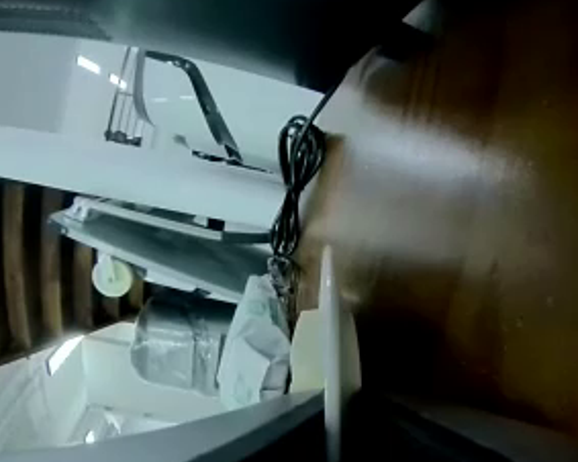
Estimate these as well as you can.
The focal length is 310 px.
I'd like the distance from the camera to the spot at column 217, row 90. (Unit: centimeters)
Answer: Roughly 128.3 centimeters.
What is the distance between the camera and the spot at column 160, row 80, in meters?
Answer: Close to 1.281 meters.
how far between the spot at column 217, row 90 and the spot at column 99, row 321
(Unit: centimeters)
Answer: I'd say 300.5 centimeters.
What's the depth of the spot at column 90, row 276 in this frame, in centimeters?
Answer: Somewhere near 286.9 centimeters.
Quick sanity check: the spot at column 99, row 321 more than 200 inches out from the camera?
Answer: Nope
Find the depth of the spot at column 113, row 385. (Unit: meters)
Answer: About 3.965 meters from the camera.
